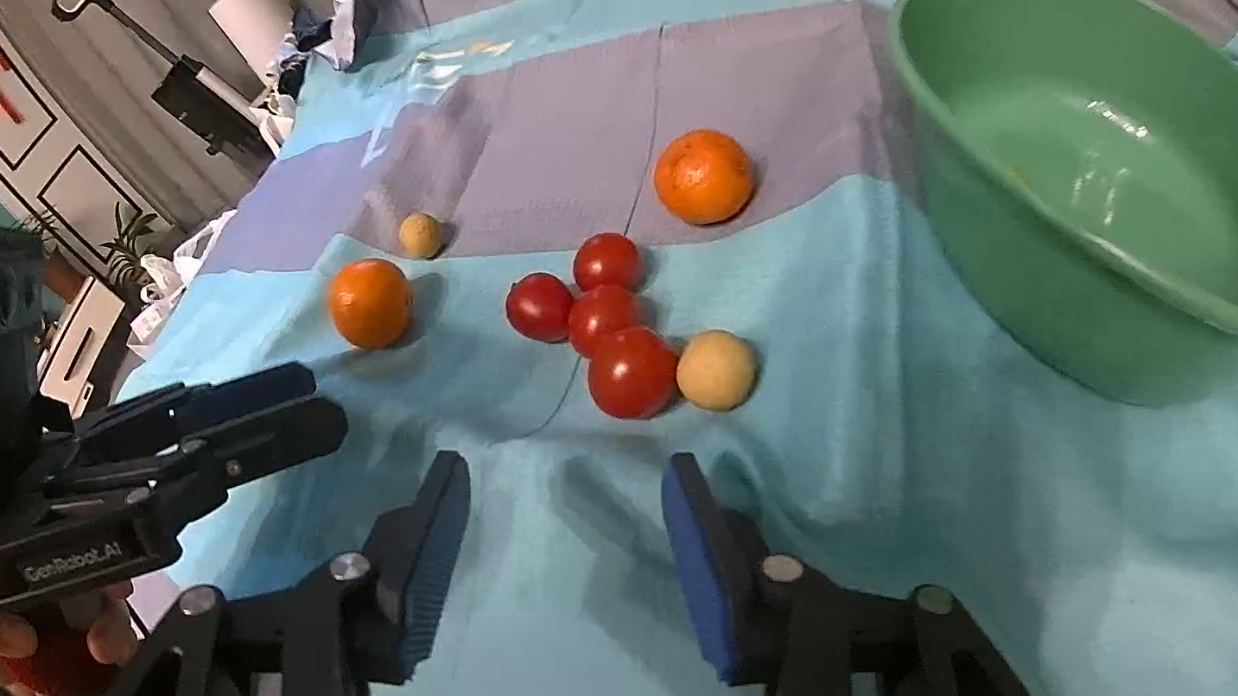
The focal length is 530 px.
Width-wise, the small yellow fruit comes in at 1 inch.
The distance from the camera to the cloth comes out to 4 inches.
The Euclidean distance from the small yellow fruit @ (x=715, y=370) to the green bowl @ (x=1026, y=286) measures 4 inches.
